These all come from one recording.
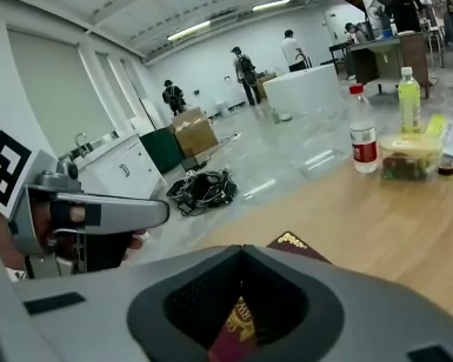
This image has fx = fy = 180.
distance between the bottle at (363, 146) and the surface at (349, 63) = 4.20 meters
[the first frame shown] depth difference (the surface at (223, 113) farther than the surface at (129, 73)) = 1.35 meters
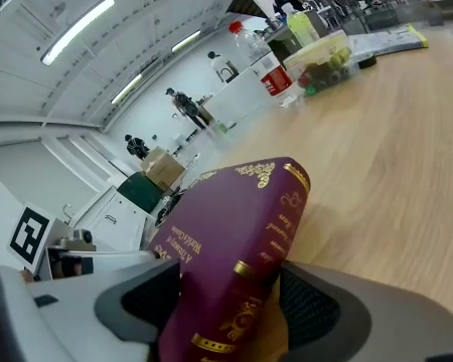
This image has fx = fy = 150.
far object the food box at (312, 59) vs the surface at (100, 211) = the surface at (100, 211)
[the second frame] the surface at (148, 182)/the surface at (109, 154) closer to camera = the surface at (148, 182)
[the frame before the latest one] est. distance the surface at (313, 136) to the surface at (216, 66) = 4.13 meters
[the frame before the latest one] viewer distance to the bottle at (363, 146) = 0.34 meters
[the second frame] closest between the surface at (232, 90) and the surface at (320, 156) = the surface at (320, 156)
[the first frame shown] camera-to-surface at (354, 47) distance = 1.41 meters
